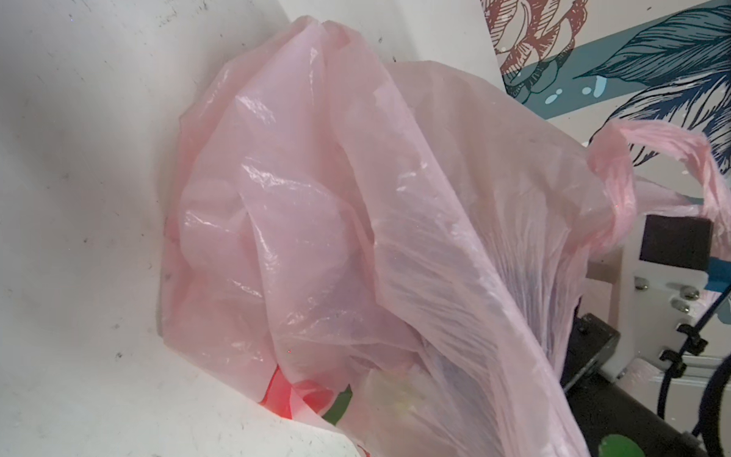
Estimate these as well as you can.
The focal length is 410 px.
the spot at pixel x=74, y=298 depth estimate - 13.7 centimeters
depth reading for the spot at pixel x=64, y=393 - 13.2 centimeters
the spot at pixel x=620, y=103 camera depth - 63.8 centimeters
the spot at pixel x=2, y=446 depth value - 11.4 centimeters
